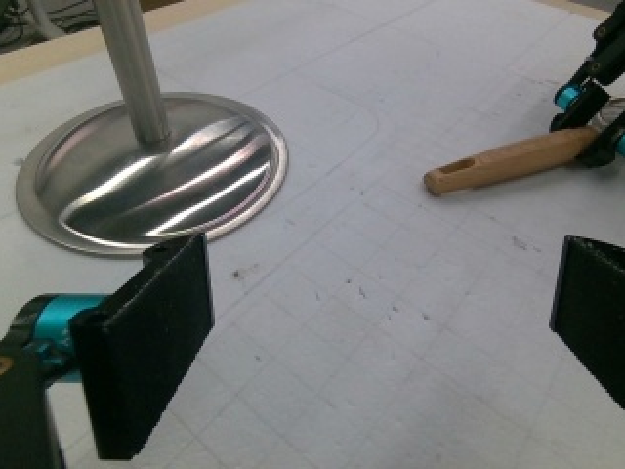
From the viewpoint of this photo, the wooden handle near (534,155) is 25.3 centimeters away.
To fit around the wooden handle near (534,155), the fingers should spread 2.0 centimeters.
